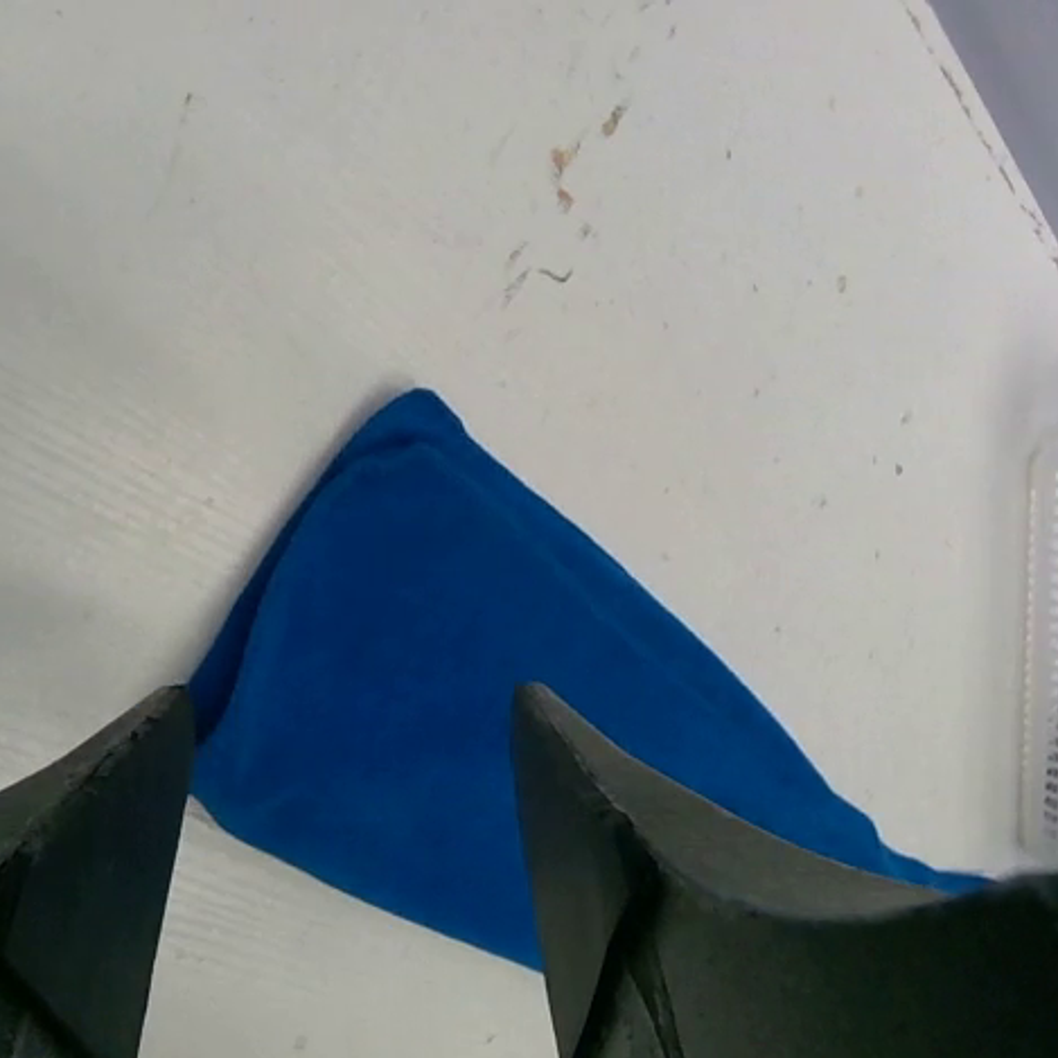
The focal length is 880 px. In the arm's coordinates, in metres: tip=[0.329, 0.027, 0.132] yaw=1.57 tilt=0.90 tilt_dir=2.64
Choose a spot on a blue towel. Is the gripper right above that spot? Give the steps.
Blue towel: pixel (425, 587)
Where the gripper would land: (146, 600)
Error right in the image ≈ 0.095 m
Error up in the image ≈ -0.002 m
Image right, in the arm's axes = (cos(yaw), sin(yaw)) = (cos(1.57), sin(1.57)) = (0.001, 1.000)
Image up, in the arm's axes = (-sin(yaw), cos(yaw)) = (-1.000, 0.001)
Move = error right * image right + error up * image up = 0.095 * (0.001, 1.000) + (-0.002) * (-1.000, 0.001) = (0.002, 0.095) m
Target = tip + move = (0.329, 0.027) + (0.002, 0.095) = (0.331, 0.122) m
Distance to move = sqrt(0.002^2 + 0.095^2) = 0.095 m
Lined up (within 0.02 m)? 0.095 >= 0.02, so no
